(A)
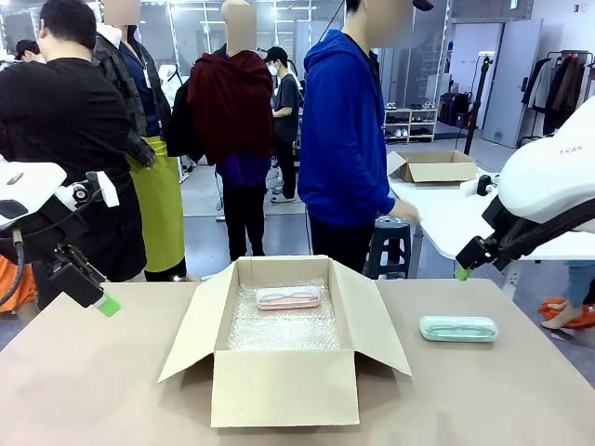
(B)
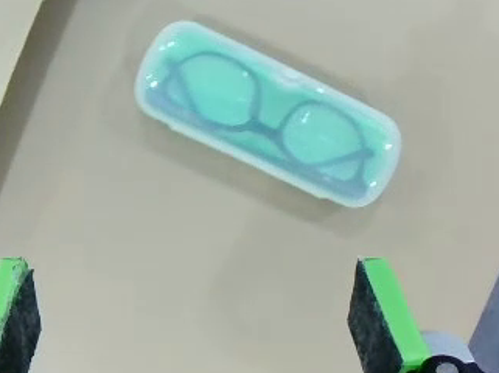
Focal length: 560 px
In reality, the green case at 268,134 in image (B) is 6.2 cm wide.
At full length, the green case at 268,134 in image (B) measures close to 16.2 cm.
